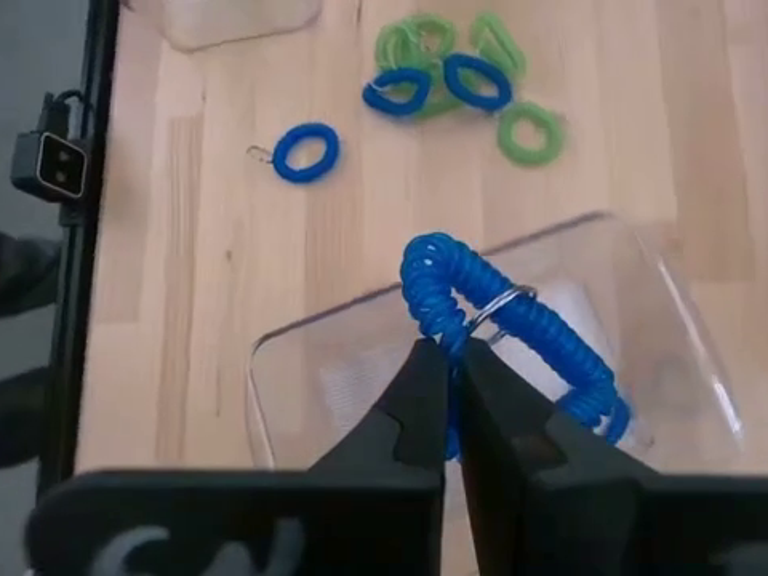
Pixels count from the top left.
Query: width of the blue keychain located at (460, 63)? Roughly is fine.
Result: I'd say 6 centimetres.
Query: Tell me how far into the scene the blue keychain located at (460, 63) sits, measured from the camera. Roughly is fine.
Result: Approximately 40 centimetres.
